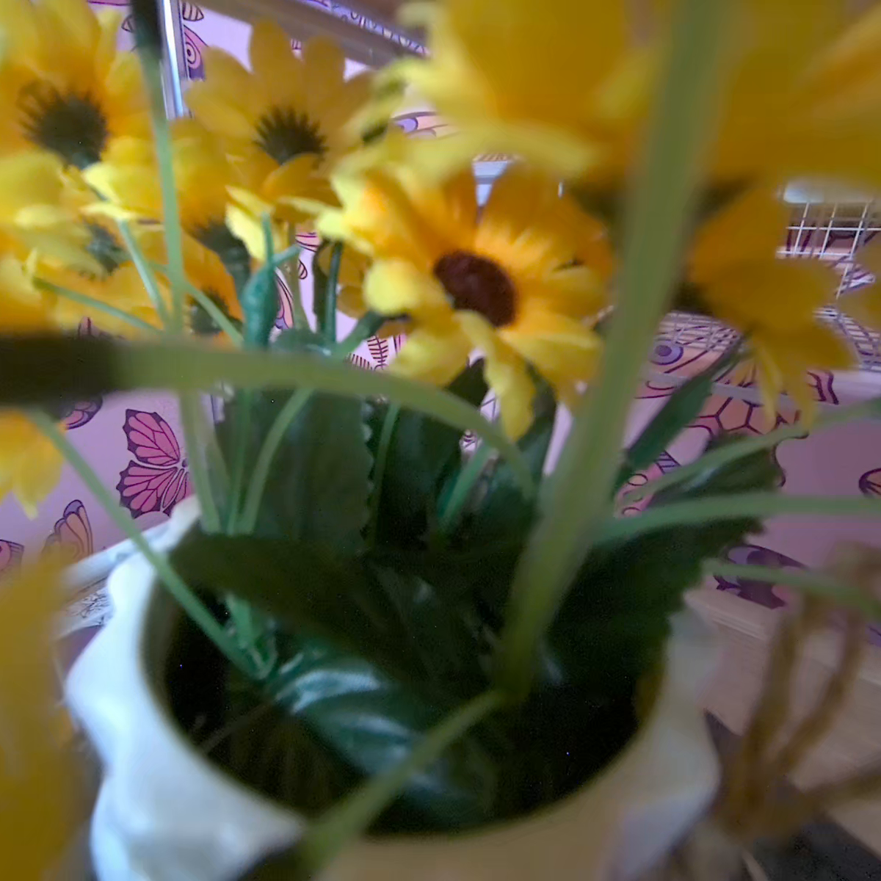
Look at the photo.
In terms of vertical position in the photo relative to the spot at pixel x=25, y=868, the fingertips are further up.
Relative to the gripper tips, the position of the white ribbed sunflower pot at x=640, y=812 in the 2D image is lower.
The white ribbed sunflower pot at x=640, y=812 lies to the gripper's right.
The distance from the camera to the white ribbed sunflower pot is 7.5 centimeters.
